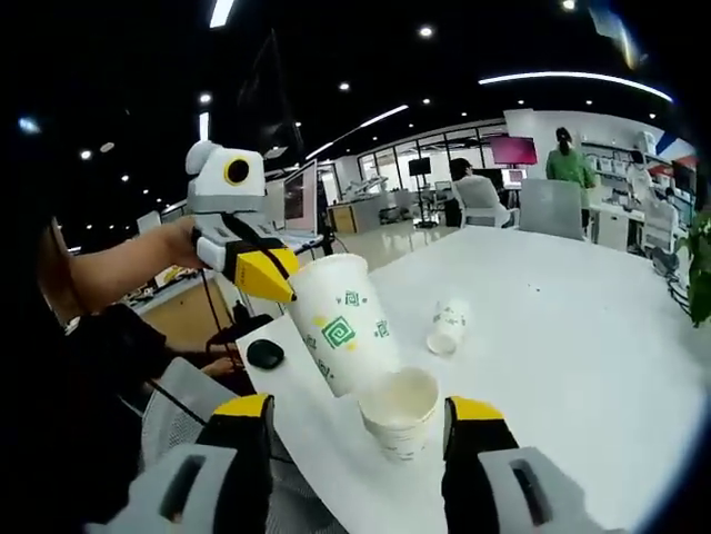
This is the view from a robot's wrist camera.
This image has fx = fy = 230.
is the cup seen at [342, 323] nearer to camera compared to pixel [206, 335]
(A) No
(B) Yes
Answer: B
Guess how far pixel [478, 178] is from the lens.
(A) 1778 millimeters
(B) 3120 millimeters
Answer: A
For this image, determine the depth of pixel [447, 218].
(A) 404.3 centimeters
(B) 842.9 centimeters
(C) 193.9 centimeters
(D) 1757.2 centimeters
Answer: A
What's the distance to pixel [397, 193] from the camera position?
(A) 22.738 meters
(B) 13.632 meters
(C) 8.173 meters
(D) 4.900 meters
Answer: D
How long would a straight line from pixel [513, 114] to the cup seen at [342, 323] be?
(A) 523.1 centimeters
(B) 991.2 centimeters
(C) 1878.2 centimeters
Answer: A
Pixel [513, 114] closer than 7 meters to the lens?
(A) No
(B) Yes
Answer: B
